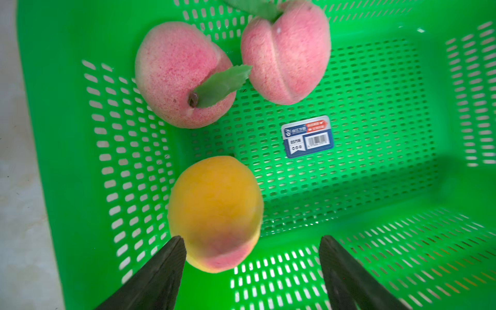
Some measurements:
Q: To line up with the green basket at (398, 192), does the gripper go right or left?
A: Right
Q: Taking the green basket at (398, 192) as the fixed target, in which direction, right or left, must the pink peach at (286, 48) travel within the frame?
A: Right
Q: Would the fingertips undershoot the pink peach if the gripper advanced 120 mm? Reply YES or NO.
A: NO
